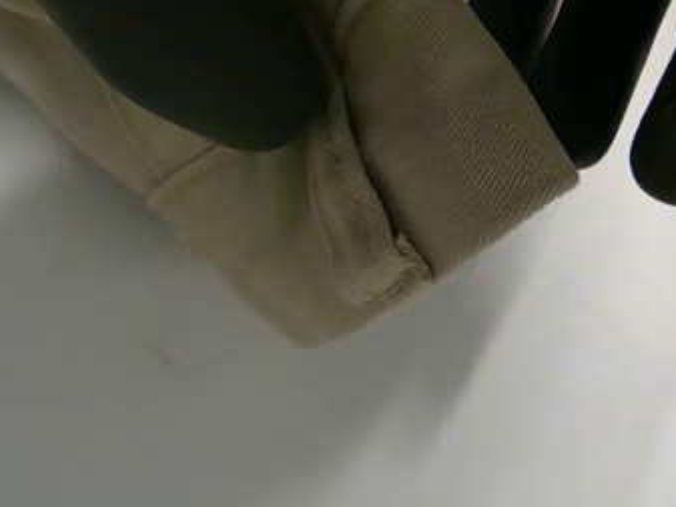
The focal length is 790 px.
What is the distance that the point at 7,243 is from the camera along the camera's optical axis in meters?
0.174

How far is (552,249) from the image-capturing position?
25.7cm

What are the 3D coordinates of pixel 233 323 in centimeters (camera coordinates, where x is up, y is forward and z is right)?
(-1.6, 19.3, -2.4)

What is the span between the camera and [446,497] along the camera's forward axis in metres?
0.209

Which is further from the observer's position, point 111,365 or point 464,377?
point 464,377

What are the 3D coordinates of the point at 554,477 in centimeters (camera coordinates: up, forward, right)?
(-6.5, 22.8, 6.2)

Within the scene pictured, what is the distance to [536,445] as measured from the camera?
0.228 metres

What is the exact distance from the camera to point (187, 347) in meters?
0.186

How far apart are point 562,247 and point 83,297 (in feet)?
0.502

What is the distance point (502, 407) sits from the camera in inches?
8.90

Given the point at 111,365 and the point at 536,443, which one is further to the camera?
the point at 536,443

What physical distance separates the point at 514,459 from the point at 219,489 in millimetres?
85

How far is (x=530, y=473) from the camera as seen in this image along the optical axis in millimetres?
224

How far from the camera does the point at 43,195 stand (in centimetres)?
18.0

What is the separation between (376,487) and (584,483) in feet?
0.234

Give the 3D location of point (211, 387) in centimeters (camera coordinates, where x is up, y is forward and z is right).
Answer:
(-3.0, 18.7, -2.8)

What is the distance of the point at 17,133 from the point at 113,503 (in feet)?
0.267

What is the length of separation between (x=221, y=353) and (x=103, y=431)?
3.0 cm

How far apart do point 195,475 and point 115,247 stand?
0.174 feet

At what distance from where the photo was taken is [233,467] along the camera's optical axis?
185 mm
